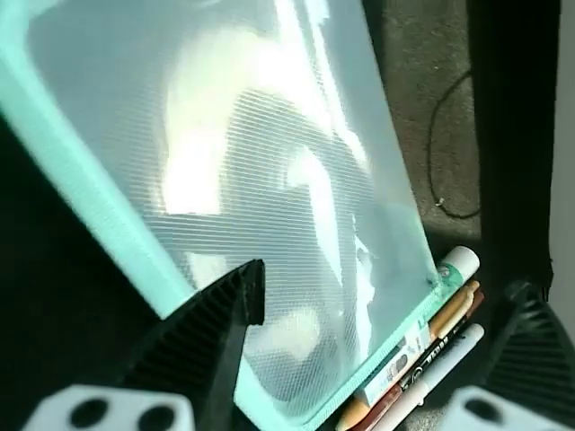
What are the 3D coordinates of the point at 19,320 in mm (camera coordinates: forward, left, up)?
(141, 91, -38)

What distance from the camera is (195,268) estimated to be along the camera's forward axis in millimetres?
182

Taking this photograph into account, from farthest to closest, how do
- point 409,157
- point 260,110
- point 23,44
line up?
point 409,157 > point 260,110 > point 23,44

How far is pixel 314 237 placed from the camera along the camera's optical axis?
0.228 metres

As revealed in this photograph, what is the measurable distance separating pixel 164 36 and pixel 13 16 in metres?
0.051

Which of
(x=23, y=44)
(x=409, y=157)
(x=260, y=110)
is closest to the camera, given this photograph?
(x=23, y=44)

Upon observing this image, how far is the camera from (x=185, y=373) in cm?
8.7

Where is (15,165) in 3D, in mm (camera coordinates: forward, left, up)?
(136, 89, 15)

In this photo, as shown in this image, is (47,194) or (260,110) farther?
(260,110)

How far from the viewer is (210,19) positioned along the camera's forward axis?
0.573ft

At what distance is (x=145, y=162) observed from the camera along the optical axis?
6.39 inches

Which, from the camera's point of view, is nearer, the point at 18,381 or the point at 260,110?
the point at 18,381

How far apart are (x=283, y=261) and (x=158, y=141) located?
0.090 m

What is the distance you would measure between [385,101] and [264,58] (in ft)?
0.308

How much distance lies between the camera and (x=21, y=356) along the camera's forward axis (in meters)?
0.142

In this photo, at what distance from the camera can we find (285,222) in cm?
21.3

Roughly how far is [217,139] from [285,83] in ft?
0.160

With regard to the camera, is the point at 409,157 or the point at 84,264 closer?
the point at 84,264

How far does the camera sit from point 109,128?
15.2cm

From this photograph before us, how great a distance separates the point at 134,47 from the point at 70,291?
0.309 ft

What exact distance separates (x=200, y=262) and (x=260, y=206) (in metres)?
0.041

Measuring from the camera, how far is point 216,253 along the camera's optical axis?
0.188 m

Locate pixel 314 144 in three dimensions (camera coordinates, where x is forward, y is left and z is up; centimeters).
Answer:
(22.1, -1.8, 3.5)
